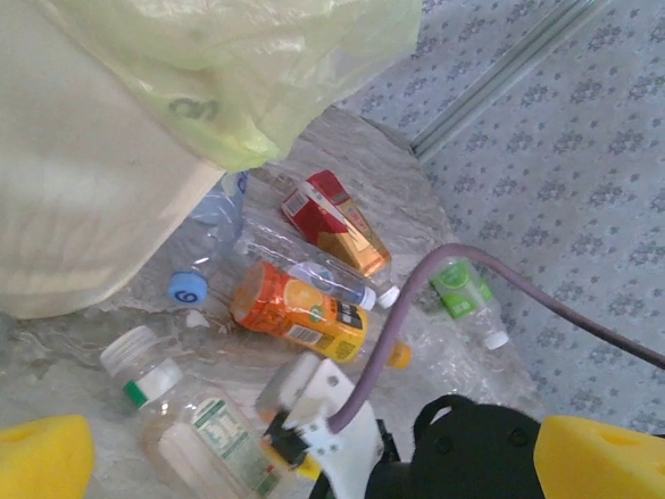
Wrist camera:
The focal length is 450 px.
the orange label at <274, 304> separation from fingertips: 308 mm
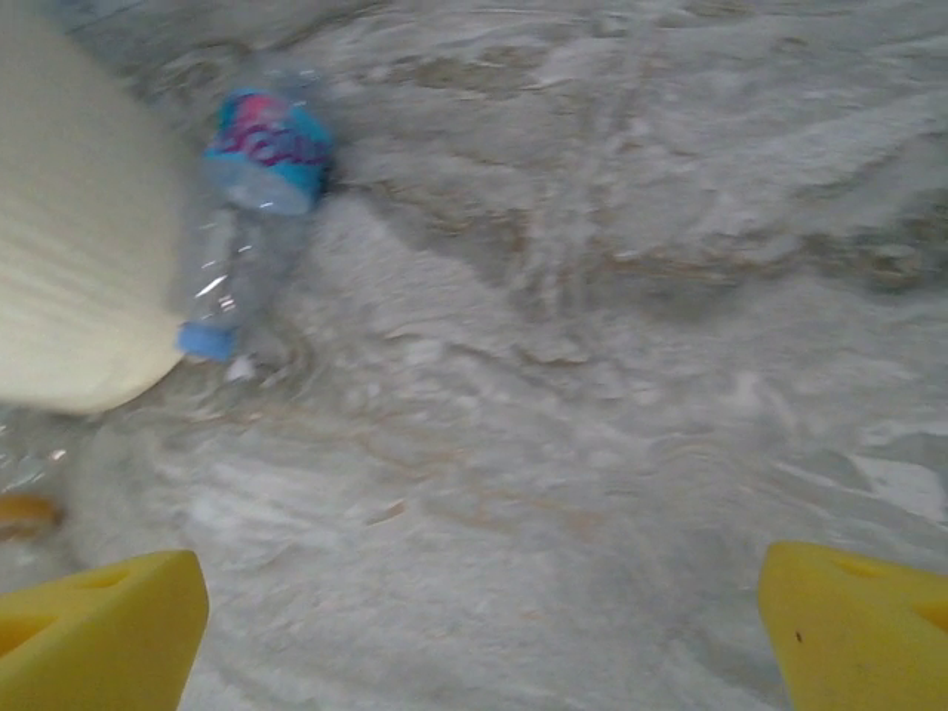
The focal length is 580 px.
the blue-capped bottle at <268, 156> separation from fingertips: 323 mm
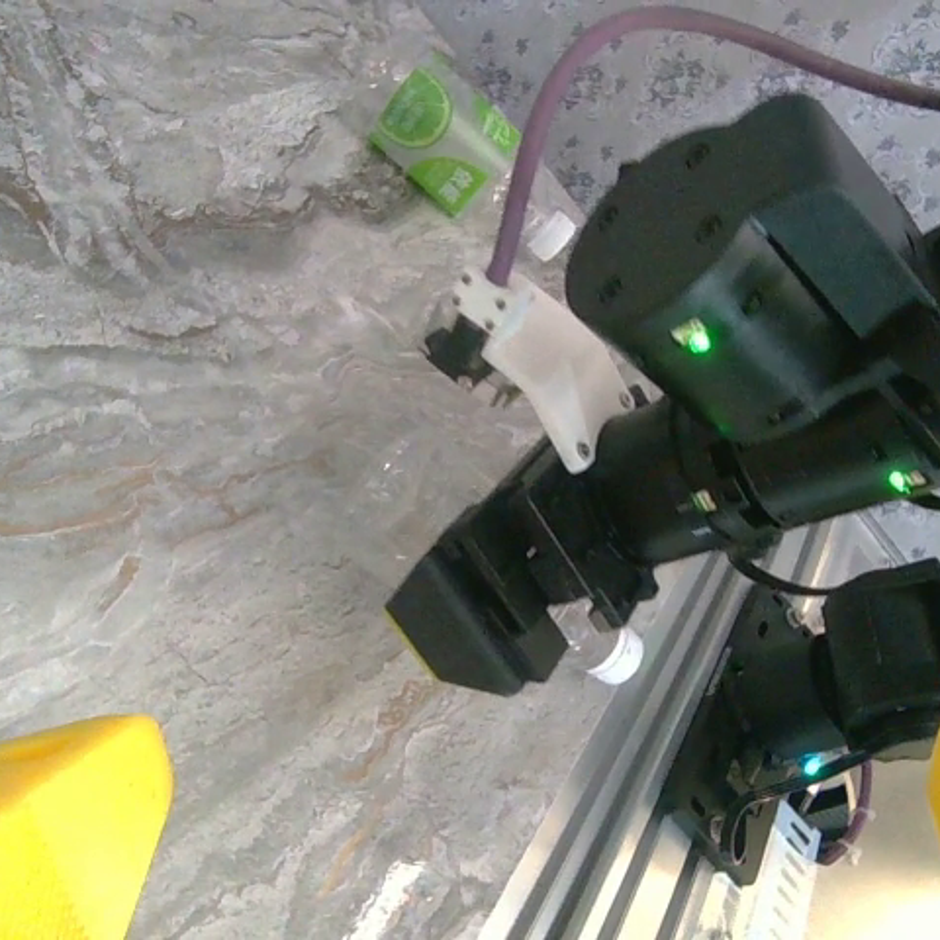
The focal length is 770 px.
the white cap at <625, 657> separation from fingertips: 308 mm
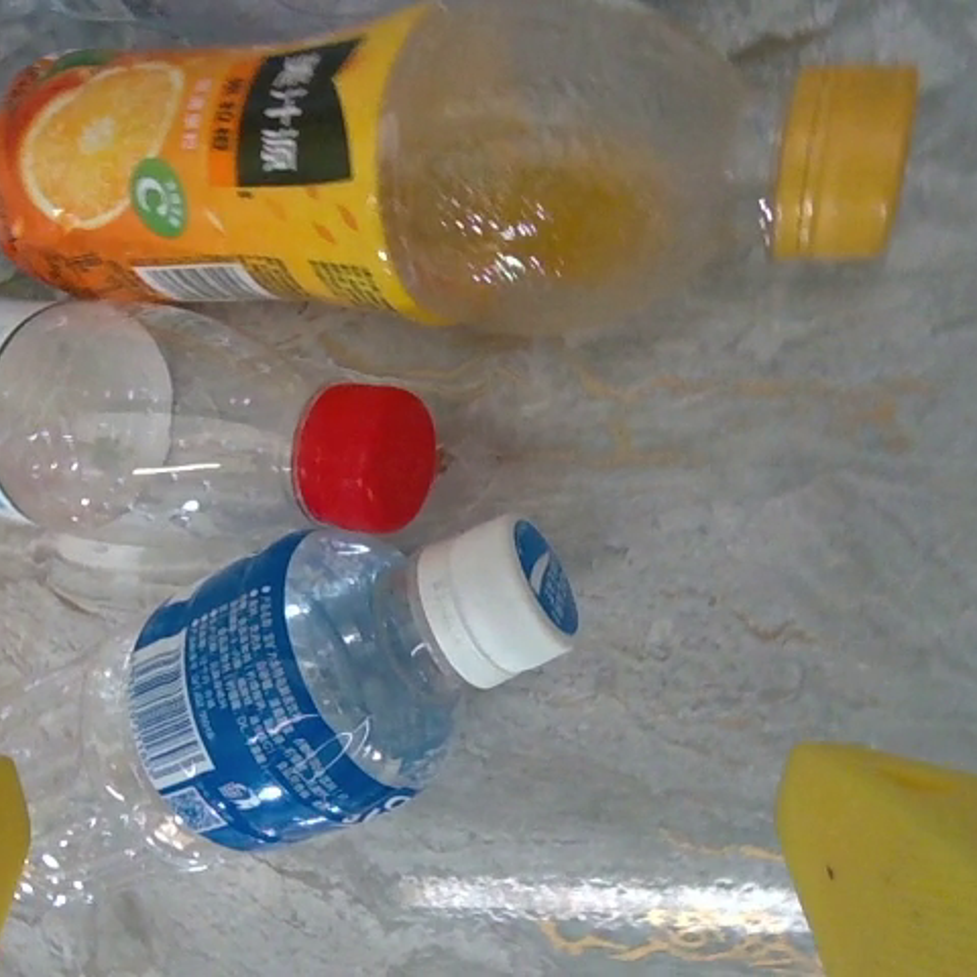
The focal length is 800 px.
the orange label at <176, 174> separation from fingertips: 136 mm
